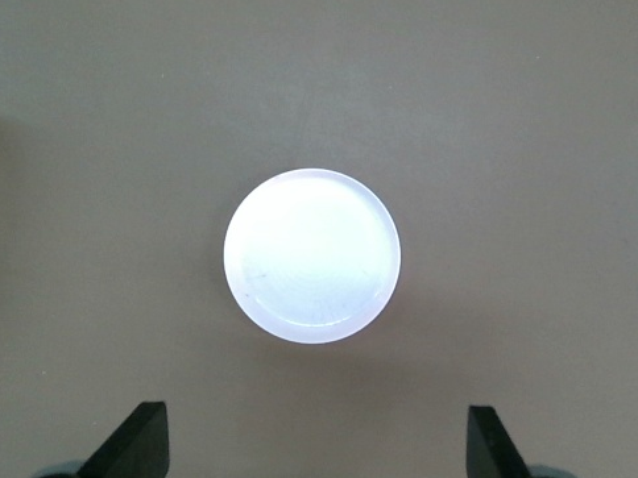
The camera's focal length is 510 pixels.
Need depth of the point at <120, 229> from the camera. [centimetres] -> 56.5
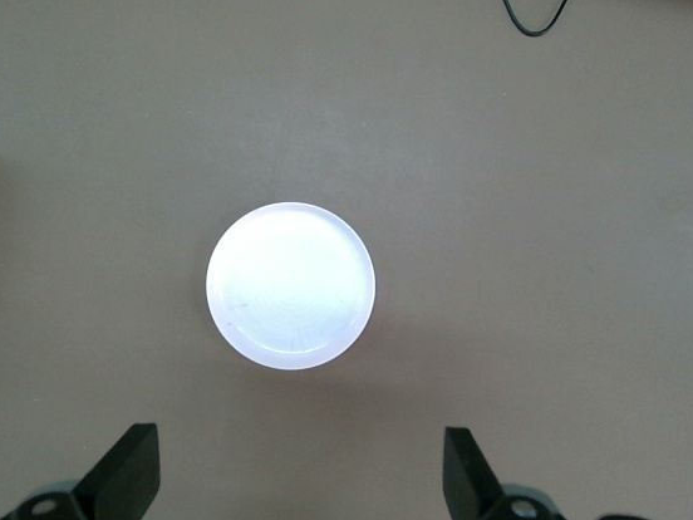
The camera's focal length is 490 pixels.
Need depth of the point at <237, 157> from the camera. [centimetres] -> 53.8
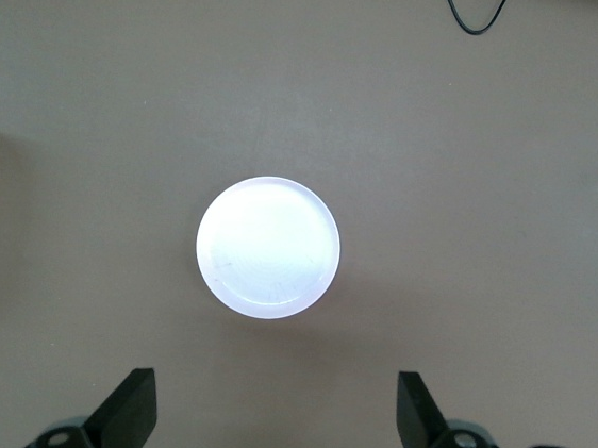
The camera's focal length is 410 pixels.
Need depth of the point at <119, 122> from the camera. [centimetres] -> 54.2
